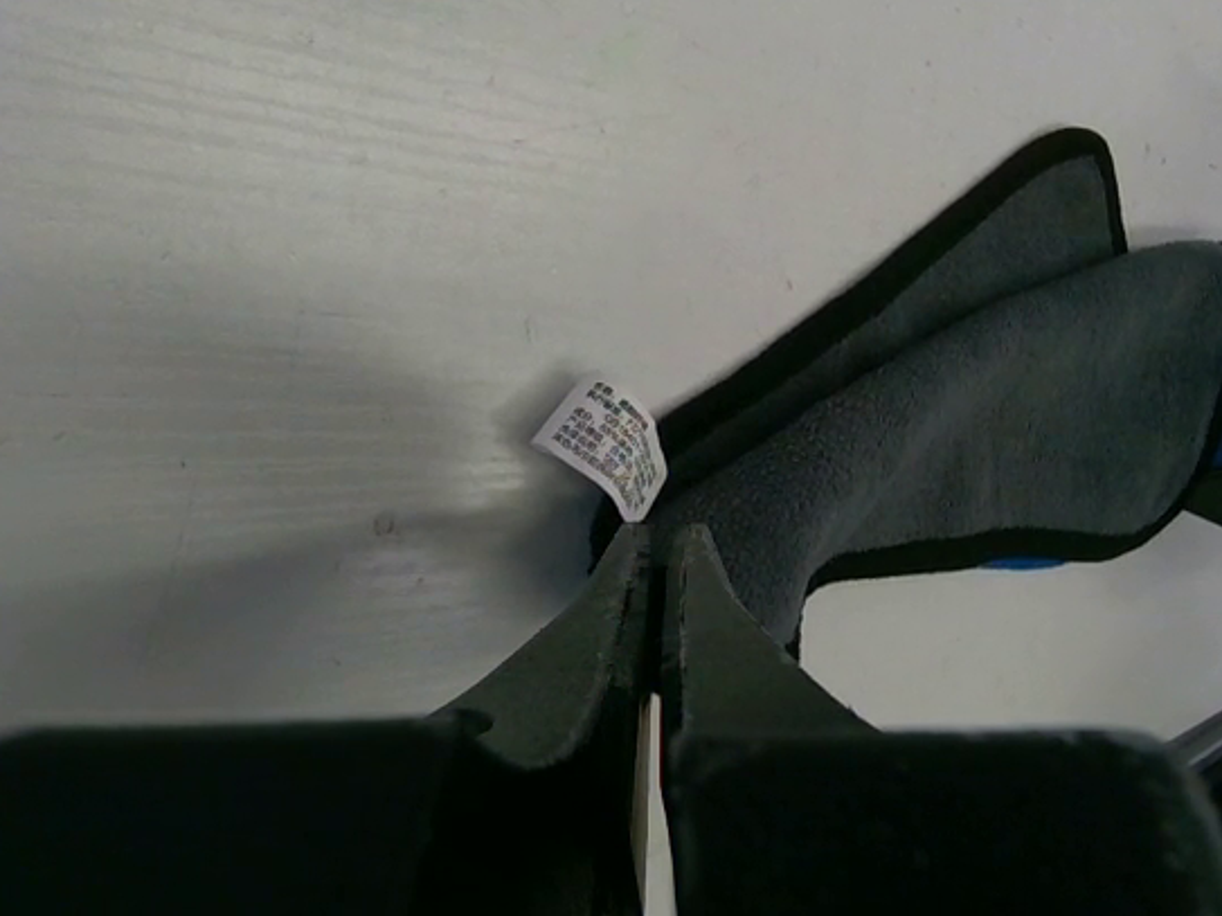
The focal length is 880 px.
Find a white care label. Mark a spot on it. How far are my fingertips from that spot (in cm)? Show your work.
Where the fingertips would meet: pixel (670, 532), depth ~ 14.8 cm
White care label: pixel (601, 430), depth ~ 18.2 cm
Ahead = object depth - fingertip depth = 18.2 - 14.8 = 3.4 cm
Right of the fingertips ~ -1.6 cm
Down from the fingertips ~ -1.5 cm
Total distance = sqrt(ahead**2 + right**2 + down**2) = sqrt(3.4**2 + (-1.6)**2 + (-1.5)**2) = 4.0 cm
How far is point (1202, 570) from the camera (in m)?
0.43
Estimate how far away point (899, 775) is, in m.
0.03
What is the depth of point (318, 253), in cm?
15.0
